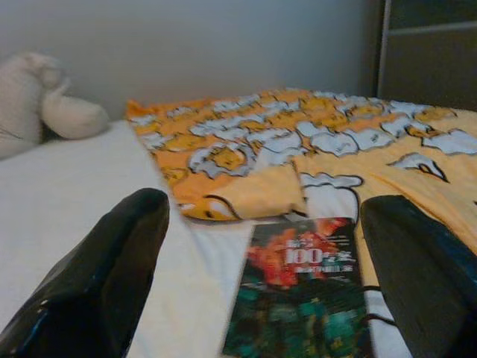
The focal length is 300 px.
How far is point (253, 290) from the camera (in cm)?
35.9
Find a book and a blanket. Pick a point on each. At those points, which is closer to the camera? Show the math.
Book: at (300, 306), depth ≈ 33.0 cm
Blanket: at (269, 141), depth ≈ 80.0 cm
Depths: 33.0 < 80.0
Closer: book
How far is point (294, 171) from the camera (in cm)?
54.9
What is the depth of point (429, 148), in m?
0.644
